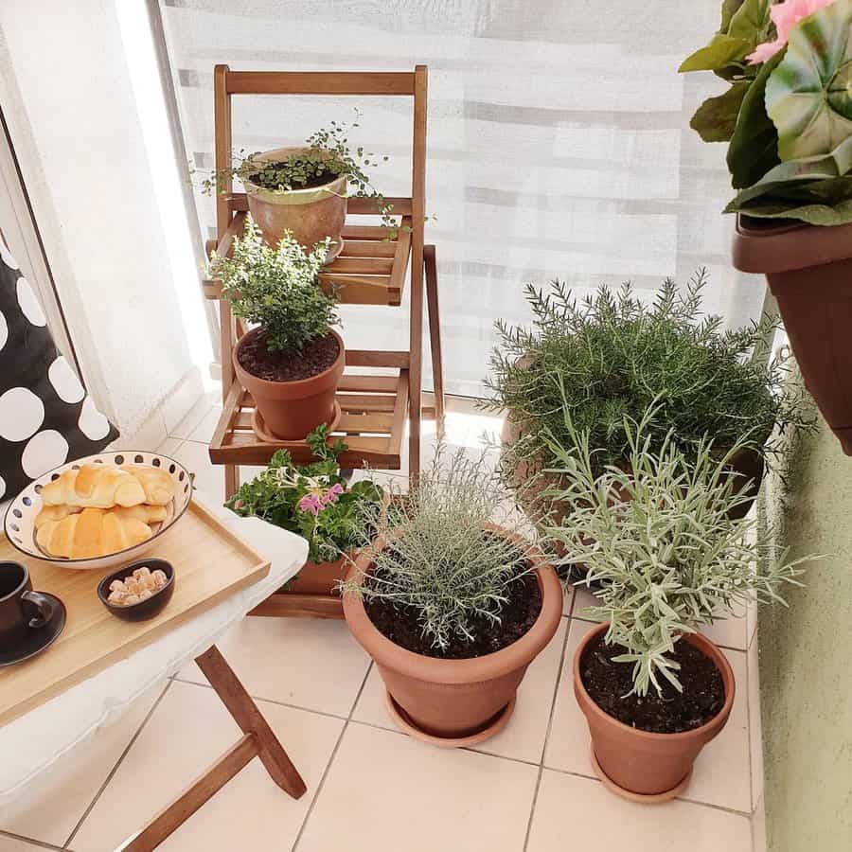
**Question:** Measure the croissant at column 91, row 534 for me, longest side. In metres, please.
**Answer:** Approximately 0.13 m

**Question:** farther from camera: the terracotta saucer at column 448, row 740 or the croissant at column 91, row 534?
**Answer:** The terracotta saucer

**Question:** How wide should I open the fingers to get around the terracotta pot at column 455, row 681? In metres, please.
**Answer:** Approximately 0.29 m

**Question:** How broad is the wooden plant stand at column 356, row 281? In metres, please.
**Answer:** Approximately 0.36 m

